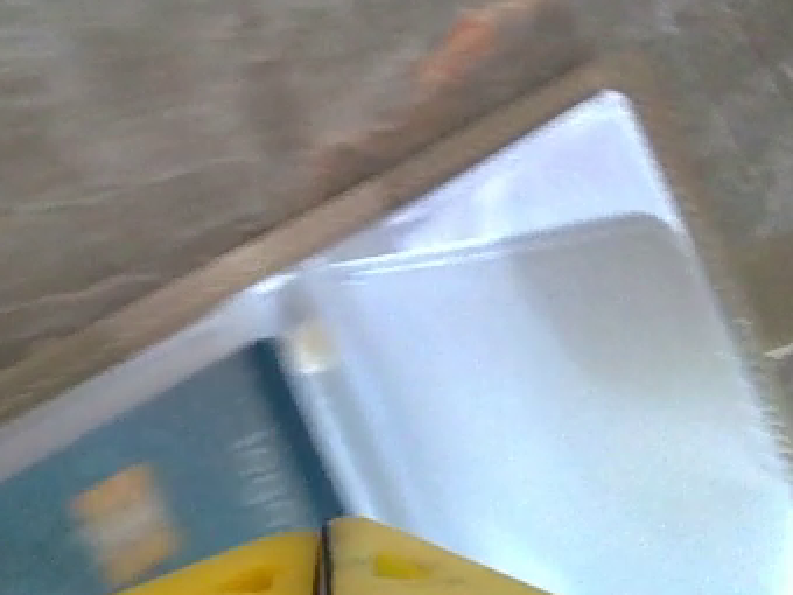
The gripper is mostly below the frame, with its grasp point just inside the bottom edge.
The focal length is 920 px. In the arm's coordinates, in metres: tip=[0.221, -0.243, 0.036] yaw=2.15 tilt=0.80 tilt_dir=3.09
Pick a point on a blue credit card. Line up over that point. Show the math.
Blue credit card: pixel (211, 467)
Where the gripper would land: (222, 538)
Gap right in the image ≈ -0.001 m
Gap up in the image ≈ 0.009 m
Image right, in the arm's axes = (cos(yaw), sin(yaw)) = (cos(2.15), sin(2.15)) = (-0.547, 0.837)
Image up, in the arm's axes = (-sin(yaw), cos(yaw)) = (-0.837, -0.547)
Move = gap right × image right + gap up × image up = -0.001 × (-0.547, 0.837) + 0.009 × (-0.837, -0.547) = (-0.007, -0.006) m
Goal = tip + move = (0.221, -0.243) + (-0.007, -0.006) = (0.214, -0.249) m
Length of the move = √((-0.007)² + (-0.006)²) = 0.009 m
Lined up before moving (within 0.02 m)? 0.009 < 0.02, so yes
